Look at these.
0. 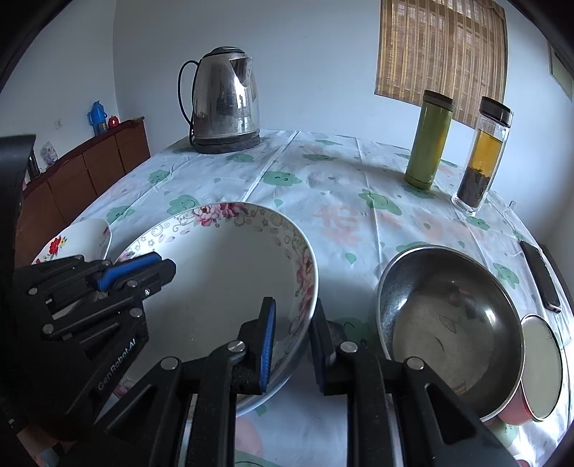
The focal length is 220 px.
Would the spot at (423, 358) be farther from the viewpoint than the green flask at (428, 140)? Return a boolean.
false

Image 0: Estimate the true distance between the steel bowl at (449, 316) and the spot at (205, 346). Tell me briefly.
Close to 7.4 in.

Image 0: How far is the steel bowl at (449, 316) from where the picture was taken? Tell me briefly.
5.4 in from the camera.

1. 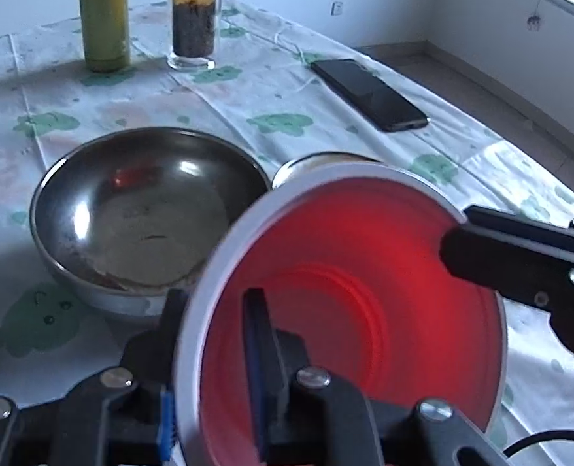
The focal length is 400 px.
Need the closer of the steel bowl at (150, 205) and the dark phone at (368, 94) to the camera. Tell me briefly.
The steel bowl, by the look of it.

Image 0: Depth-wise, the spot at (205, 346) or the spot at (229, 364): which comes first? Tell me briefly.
Should be the spot at (229, 364).

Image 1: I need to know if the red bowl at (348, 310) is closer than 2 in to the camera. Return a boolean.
false

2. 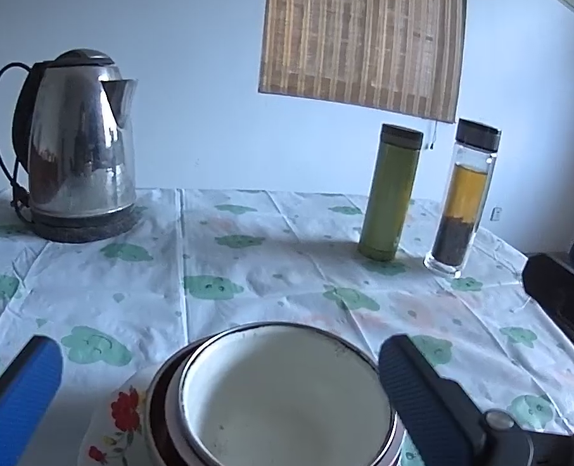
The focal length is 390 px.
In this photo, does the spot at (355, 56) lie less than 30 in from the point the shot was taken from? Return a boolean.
false

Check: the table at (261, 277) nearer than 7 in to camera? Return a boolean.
false

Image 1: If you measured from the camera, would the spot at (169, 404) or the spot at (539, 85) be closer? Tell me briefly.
the spot at (169, 404)

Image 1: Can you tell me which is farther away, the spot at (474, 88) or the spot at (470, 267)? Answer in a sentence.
That would be the spot at (474, 88).

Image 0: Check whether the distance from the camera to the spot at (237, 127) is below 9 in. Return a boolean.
false

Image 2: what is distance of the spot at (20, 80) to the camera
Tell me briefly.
Roughly 53.2 in.

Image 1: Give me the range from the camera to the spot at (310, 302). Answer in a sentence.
The depth is 6.0 in.

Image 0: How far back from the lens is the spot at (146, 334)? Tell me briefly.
3.4 in, roughly.

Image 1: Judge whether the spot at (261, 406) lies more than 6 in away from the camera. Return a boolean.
false

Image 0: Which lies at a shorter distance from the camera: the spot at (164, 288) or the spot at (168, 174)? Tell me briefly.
The spot at (164, 288), it seems.

